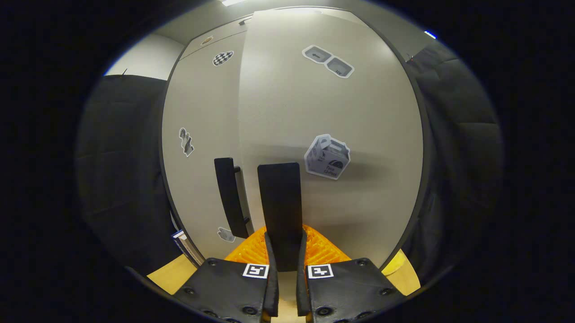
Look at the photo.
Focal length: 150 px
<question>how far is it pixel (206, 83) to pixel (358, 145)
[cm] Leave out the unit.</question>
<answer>28.3</answer>
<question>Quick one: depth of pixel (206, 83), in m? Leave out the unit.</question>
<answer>0.199</answer>
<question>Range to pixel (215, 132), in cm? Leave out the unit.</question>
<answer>21.6</answer>
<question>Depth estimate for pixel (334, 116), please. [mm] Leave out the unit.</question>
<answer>154</answer>
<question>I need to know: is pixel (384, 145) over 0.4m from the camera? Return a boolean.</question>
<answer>false</answer>
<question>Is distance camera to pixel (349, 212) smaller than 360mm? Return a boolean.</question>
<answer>true</answer>
